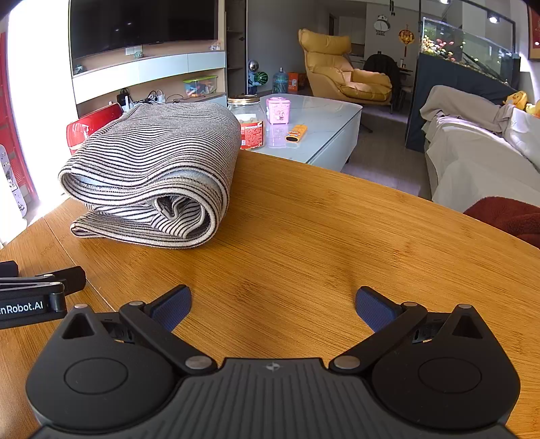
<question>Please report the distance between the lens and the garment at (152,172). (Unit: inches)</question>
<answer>6.4 in.</answer>
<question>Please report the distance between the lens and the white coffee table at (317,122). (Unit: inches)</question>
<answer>35.8 in.</answer>
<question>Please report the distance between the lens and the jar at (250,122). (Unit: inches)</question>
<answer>23.9 in.</answer>
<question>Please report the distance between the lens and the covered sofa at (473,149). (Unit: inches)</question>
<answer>29.4 in.</answer>
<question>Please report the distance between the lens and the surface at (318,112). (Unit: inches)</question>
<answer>40.7 in.</answer>
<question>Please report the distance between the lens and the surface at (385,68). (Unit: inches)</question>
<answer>102.9 in.</answer>
